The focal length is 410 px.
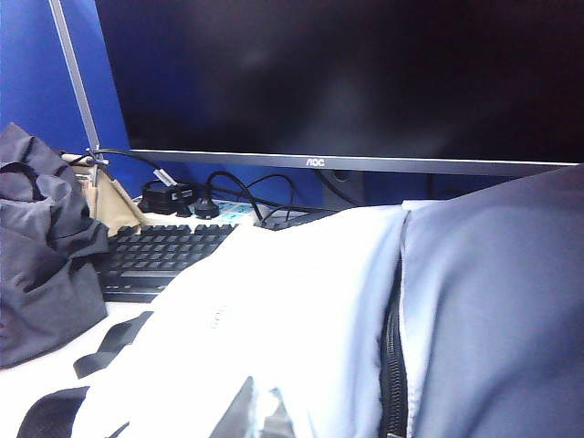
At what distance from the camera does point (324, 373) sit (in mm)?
240

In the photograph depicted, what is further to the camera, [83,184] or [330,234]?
[83,184]

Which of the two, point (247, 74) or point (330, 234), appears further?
point (247, 74)

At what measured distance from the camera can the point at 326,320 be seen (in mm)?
275

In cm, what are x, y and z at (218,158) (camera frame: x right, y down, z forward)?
(-10.9, -8.2, 57.2)

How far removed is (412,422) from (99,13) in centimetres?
57.8

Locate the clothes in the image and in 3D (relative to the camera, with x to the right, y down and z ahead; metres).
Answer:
(40, 265), at (-0.266, 0.049, 0.432)

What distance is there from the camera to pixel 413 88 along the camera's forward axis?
17.04 inches

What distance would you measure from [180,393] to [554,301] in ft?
0.771

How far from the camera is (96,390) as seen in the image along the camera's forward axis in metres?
0.315

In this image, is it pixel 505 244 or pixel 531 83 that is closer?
pixel 505 244

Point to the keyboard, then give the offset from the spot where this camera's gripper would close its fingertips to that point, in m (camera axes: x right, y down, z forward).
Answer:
(160, 255), offset (-0.165, 0.011, 0.431)

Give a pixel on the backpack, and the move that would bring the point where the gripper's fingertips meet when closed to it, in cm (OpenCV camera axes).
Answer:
(301, 310), offset (1.2, 2.9, 19.9)

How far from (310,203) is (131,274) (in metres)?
0.296

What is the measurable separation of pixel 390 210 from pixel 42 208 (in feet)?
1.212

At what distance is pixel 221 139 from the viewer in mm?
559

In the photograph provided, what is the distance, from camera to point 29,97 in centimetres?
67.6

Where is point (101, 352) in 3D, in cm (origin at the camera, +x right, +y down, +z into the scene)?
(-17.6, 12.2, 37.6)

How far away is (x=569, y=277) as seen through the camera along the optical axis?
0.750 feet

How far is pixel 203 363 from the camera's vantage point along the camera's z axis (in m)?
0.294
